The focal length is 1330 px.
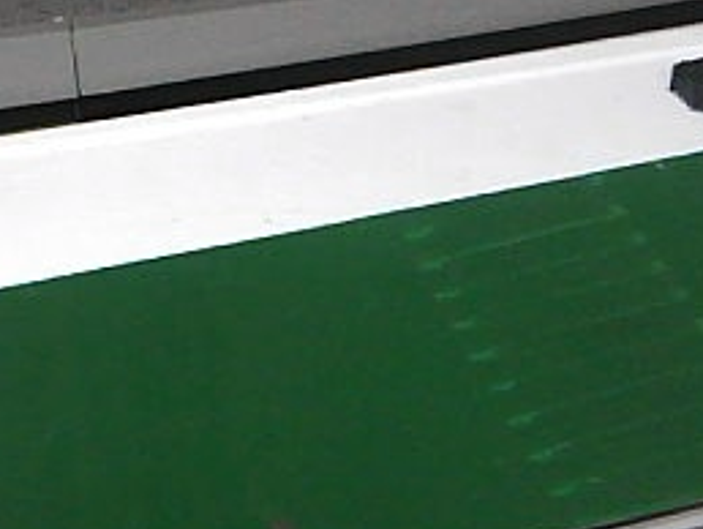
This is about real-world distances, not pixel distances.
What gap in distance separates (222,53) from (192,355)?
0.248 metres

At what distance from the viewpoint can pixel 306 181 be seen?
600 millimetres

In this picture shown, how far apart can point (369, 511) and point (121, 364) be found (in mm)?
96

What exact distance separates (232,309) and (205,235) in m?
0.137

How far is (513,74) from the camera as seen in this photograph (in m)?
0.669

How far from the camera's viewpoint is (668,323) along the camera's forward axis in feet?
1.444

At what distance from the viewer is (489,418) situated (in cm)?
40.7

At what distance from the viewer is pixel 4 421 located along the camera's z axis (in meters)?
0.400

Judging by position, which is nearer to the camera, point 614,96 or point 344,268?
point 344,268

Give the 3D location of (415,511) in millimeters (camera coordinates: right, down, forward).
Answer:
(18, 70, 380)

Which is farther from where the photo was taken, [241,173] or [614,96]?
[614,96]

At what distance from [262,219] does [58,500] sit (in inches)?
8.87

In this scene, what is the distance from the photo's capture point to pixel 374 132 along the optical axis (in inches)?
24.78

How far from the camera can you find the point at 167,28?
24.24 inches

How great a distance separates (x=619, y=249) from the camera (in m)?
0.466

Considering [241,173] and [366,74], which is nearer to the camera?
[241,173]

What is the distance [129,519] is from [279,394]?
0.065m

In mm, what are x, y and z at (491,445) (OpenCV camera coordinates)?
(42, 54, 399)

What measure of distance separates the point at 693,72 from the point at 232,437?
348 mm

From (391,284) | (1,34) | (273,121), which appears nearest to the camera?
(391,284)

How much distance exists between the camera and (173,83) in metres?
0.639

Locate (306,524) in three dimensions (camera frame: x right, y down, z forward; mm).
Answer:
(-13, 74, 375)

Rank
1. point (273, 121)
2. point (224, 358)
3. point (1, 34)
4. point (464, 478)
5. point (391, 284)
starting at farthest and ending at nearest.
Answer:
point (273, 121) → point (1, 34) → point (391, 284) → point (224, 358) → point (464, 478)
